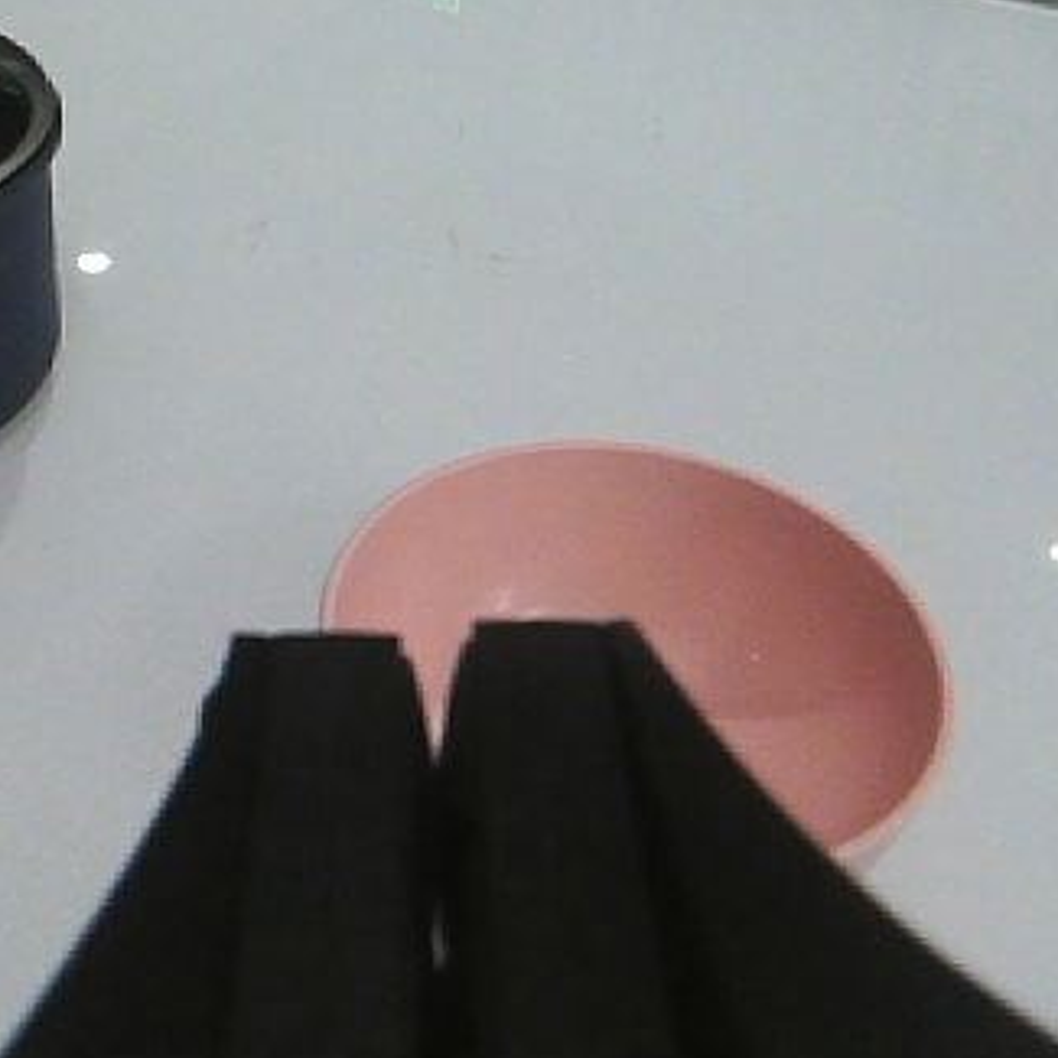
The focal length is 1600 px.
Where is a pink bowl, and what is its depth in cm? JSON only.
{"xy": [808, 659], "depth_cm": 38.6}
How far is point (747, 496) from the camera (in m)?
0.398
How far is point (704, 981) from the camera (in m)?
0.075
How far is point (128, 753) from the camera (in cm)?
38.9
